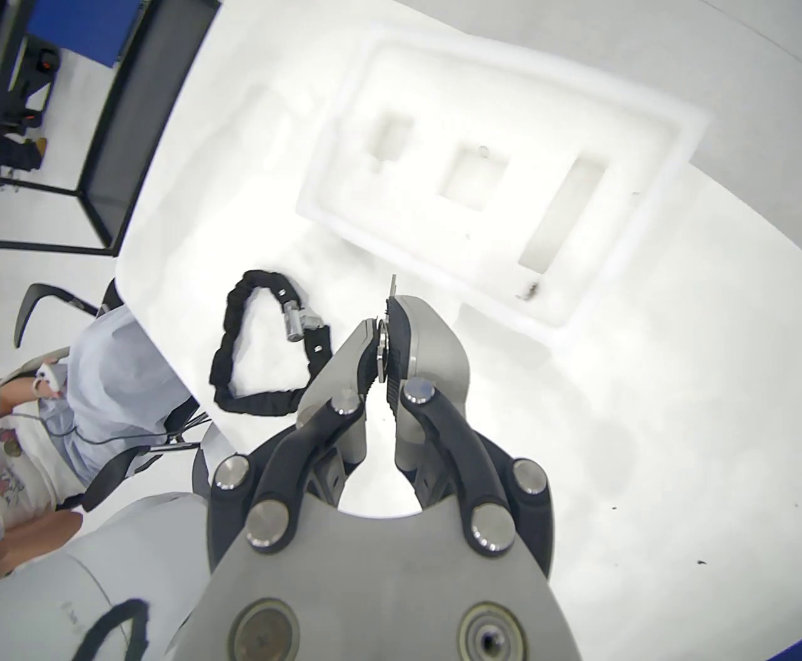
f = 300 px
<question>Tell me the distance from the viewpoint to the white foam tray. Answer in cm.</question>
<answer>27.0</answer>
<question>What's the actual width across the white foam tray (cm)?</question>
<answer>20.0</answer>
